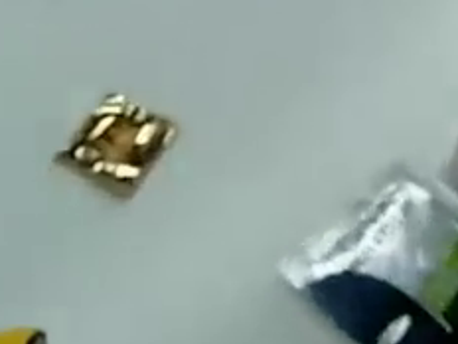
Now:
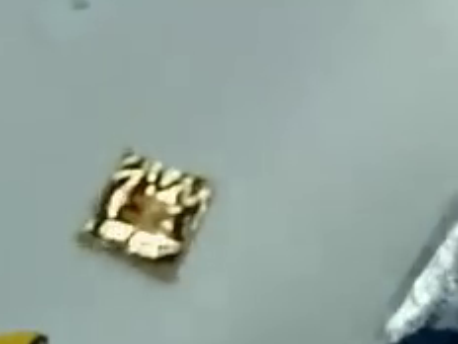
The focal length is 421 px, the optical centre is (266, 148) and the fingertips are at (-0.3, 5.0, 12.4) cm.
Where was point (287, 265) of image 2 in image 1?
[228, 197]
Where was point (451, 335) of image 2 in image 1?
[374, 282]
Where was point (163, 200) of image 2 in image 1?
[133, 133]
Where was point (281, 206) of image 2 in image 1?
[232, 149]
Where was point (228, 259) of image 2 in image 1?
[178, 186]
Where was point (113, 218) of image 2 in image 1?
[88, 144]
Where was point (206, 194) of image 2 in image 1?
[169, 132]
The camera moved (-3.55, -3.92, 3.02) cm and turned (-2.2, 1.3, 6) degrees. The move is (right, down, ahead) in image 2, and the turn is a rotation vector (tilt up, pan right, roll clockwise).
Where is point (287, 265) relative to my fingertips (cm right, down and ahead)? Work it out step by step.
In image 1: (228, 197)
Lens distortion: small
Corrected for the turn = (228, 197) rotated by (2.2, -1.3, -6) degrees = (223, 185)
Shift in y = 185 - 265 = -80 px
Pixels from centre = 185 - 148 = 37 px
Depth = (focal length * move down - pixels from centre * move ahead) / shift = (421 * (-3.92) - 37 * 3.02) / (-80) = (-1650.32 - 111.74) / (-80) = -1762.06 / (-80) = 22.0 cm
Right of the camera ~ 1.1 cm
Down from the camera ~ 6.3 cm
Offset = (right, down, depth) - fingertips = (1.1, 6.3, 22.0) - (-0.3, 5.0, 12.4) = (1.4, 1.3, 9.6) cm
Between the fingers? no
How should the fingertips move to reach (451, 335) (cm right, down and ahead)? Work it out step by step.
In image 1: (374, 282)
Lens distortion: too large to triangulate
Estimated depth ~ 18.7 cm
Right of the camera ~ 9.5 cm
Down from the camera ~ 9.7 cm
Offset = (right, down, depth) - fingertips = (9.5, 9.7, 18.7) - (-0.3, 5.0, 12.4) = (9.8, 4.7, 6.3) cm
Between the fingers? no
